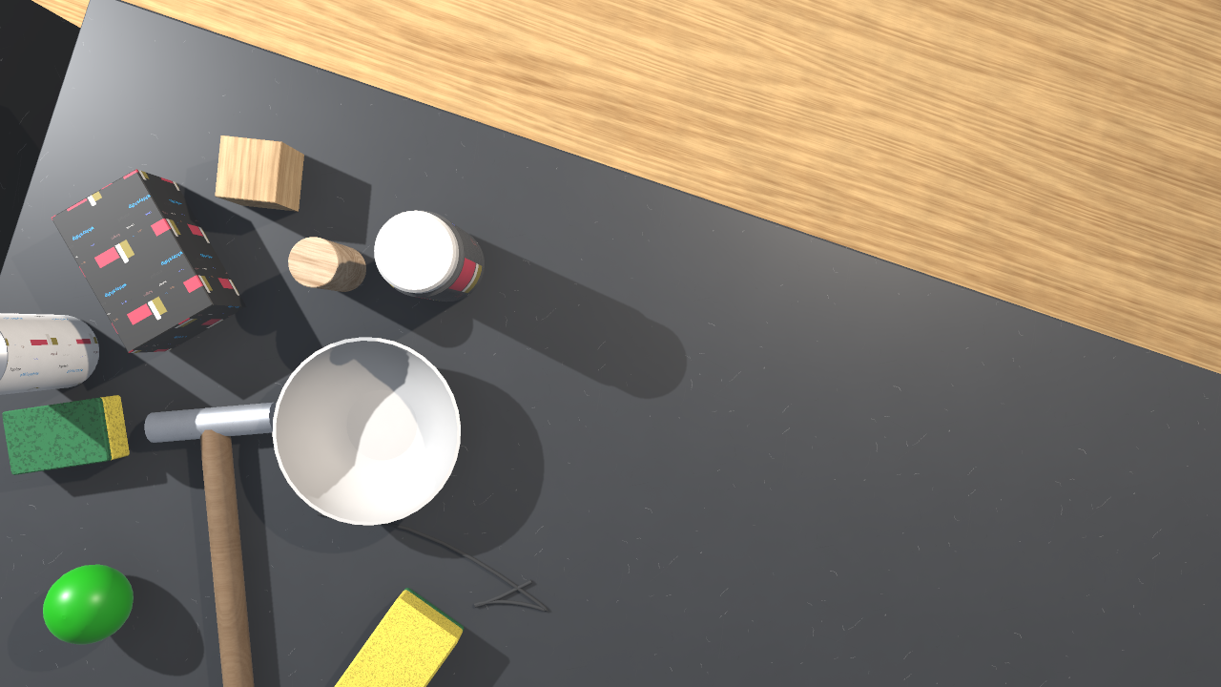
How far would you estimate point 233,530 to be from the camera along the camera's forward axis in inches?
28.96

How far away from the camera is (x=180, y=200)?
0.74 m

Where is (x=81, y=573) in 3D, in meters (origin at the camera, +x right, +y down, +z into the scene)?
(-0.453, 0.197, 0.709)

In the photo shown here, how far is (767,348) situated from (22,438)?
0.66 meters

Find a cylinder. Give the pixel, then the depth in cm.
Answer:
[326,265], 67.4 cm

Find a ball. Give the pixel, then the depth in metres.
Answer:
[88,604], 0.695 metres

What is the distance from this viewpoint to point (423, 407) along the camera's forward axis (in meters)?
0.75

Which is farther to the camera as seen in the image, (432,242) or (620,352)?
(620,352)

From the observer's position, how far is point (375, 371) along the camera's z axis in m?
0.74

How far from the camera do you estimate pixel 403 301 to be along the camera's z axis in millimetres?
751

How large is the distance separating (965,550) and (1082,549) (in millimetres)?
106

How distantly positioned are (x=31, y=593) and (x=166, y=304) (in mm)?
314

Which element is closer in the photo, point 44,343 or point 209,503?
point 44,343

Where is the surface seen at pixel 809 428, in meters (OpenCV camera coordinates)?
(0.181, 0.078, 0.752)

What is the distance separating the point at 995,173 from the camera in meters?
1.46

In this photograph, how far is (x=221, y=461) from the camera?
73.1 centimetres

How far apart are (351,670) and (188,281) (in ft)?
1.19

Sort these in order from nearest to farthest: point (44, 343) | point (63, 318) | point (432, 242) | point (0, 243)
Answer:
point (432, 242)
point (44, 343)
point (63, 318)
point (0, 243)

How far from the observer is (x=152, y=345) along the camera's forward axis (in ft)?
2.32
